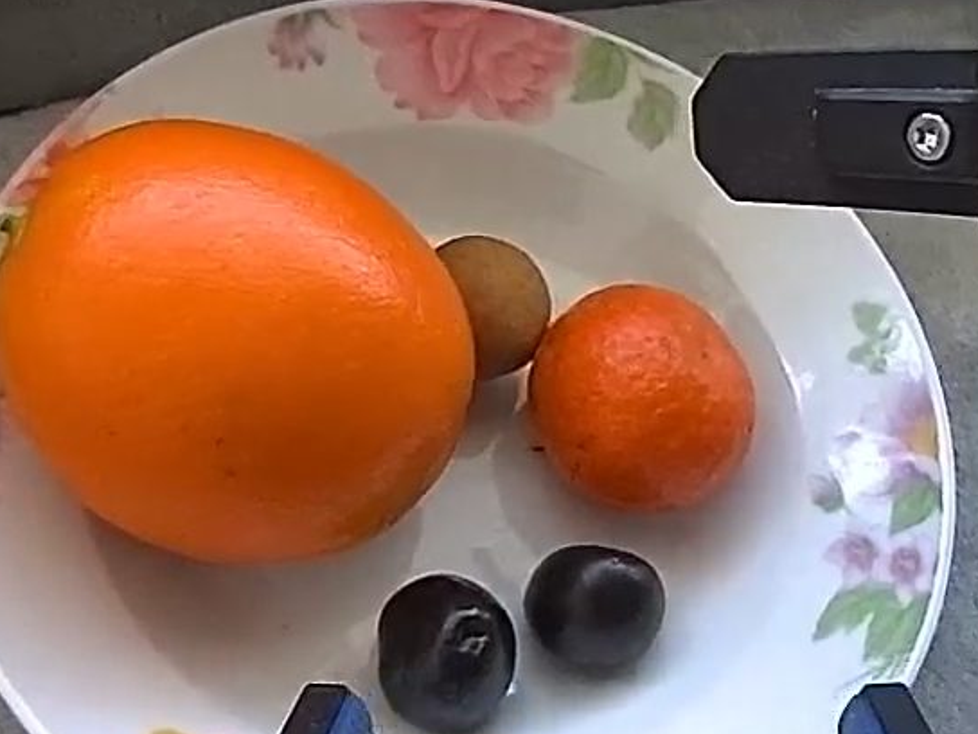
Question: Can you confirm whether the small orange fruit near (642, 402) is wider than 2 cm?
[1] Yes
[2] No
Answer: 1

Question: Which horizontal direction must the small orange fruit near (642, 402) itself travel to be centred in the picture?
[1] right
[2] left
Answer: 2

